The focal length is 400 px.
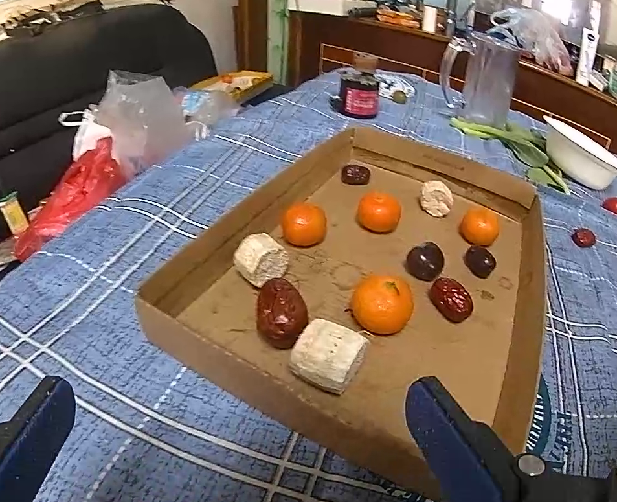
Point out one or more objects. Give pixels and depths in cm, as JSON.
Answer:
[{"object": "biggest orange", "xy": [382, 304], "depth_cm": 21.4}, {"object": "black sofa", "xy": [17, 138], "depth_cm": 77.5}]

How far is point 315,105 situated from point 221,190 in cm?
26.3

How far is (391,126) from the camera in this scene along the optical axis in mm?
507

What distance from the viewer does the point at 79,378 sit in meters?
0.173

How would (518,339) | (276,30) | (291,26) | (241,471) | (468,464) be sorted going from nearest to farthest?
(468,464) < (241,471) < (518,339) < (291,26) < (276,30)

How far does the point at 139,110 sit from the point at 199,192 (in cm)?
49.6

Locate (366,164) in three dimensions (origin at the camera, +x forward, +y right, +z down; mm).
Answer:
(414, 63, -91)

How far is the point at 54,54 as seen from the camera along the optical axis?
827mm

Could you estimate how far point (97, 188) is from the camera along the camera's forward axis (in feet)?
2.101

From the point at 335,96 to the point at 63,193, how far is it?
0.498 m

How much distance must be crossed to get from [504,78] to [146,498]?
0.627 metres

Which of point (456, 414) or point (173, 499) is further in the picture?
point (173, 499)

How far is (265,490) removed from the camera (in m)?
0.151

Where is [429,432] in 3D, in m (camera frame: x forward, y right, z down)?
(0.093, 0.033, 0.046)

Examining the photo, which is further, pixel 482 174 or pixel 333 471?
pixel 482 174

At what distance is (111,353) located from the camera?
0.195 meters

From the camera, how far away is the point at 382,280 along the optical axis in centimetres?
22.2

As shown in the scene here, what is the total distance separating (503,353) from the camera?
0.228 metres
